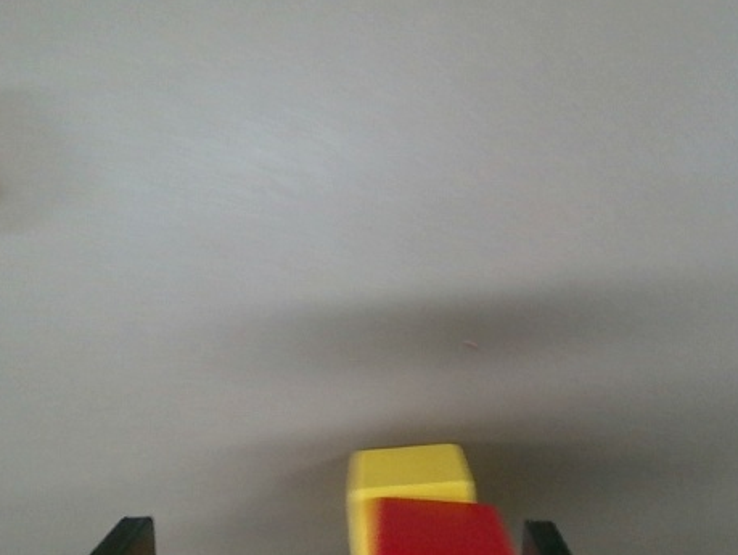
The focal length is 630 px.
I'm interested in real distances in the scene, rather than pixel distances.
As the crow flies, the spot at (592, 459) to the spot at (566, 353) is 0.06m.
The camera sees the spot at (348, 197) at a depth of 0.29m.
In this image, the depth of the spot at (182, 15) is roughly 0.29m.
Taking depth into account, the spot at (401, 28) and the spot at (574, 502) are 0.24m apart.
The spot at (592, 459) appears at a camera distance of 0.30m.
